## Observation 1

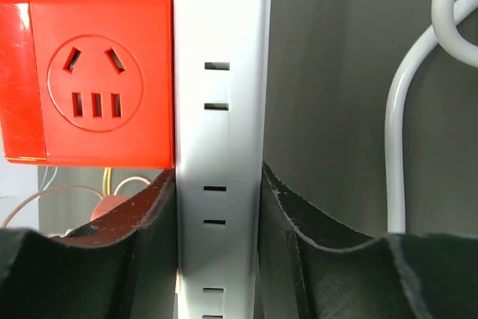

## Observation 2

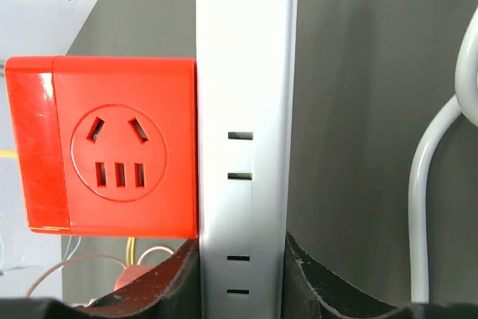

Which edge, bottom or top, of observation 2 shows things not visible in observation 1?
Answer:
Top.
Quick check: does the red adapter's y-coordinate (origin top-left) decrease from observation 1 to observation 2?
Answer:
No.
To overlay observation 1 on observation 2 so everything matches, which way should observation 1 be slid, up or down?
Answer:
Down.
